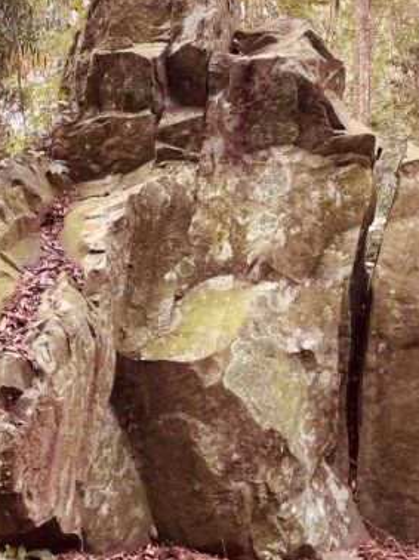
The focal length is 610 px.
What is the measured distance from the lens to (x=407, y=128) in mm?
16007

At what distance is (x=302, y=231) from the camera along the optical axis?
5.27 m

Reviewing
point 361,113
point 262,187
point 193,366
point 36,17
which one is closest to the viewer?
point 193,366

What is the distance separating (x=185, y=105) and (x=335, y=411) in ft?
10.3

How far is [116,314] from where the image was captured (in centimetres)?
478

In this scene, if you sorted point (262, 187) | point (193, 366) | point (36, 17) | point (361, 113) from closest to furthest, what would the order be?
point (193, 366)
point (262, 187)
point (361, 113)
point (36, 17)

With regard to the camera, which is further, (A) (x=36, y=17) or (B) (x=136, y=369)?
(A) (x=36, y=17)

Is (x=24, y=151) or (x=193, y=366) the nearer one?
(x=193, y=366)

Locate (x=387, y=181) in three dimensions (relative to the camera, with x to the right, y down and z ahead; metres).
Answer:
(1.70, -0.95, 5.83)

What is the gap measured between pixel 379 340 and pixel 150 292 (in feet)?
6.27

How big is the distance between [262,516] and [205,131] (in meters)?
3.32

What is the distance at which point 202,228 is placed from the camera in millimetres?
5359

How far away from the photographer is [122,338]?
4836mm

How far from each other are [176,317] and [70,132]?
7.40ft

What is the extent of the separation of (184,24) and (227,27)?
2.35 ft

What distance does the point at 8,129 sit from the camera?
12.1 meters

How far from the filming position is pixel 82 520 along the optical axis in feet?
13.7

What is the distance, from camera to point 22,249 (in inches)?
196

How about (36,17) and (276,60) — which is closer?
(276,60)

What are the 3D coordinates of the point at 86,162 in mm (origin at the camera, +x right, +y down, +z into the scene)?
(-1185, -1137, 5851)

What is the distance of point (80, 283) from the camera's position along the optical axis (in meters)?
4.49

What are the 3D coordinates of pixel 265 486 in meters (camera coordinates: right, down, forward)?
(0.40, 1.47, 4.47)

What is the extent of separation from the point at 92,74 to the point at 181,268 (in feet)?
7.31
